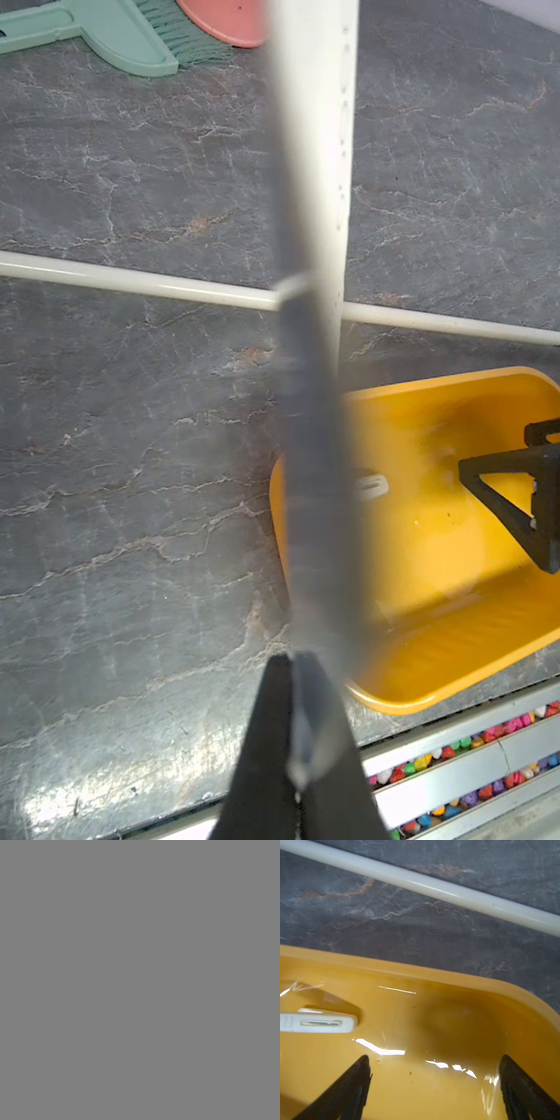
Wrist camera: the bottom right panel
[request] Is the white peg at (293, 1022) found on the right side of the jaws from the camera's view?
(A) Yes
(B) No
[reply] (B) No
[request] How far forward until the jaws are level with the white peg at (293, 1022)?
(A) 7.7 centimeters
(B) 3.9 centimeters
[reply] (B) 3.9 centimeters
